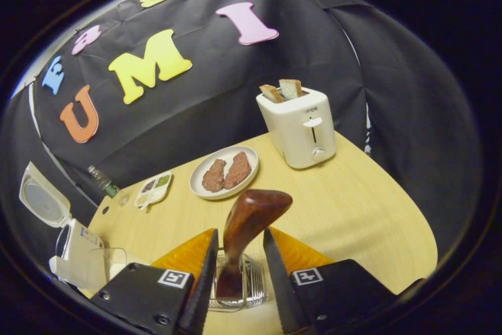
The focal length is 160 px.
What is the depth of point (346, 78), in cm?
50.8
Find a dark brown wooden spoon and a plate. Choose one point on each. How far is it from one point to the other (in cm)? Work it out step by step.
Dark brown wooden spoon: pixel (260, 207), depth ≈ 8.5 cm
Plate: pixel (226, 154), depth ≈ 52.2 cm
Offset in the image plane ≈ 8.4 cm
Depth offset = 52.2 - 8.5 = 43.7 cm
Total distance = √(offset in the image plane² + depth offset²) = √(8.4² + 43.7²) = 44.5 cm
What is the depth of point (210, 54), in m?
0.486
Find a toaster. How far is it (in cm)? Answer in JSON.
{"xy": [298, 118], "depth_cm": 26.5}
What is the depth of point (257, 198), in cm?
8.7
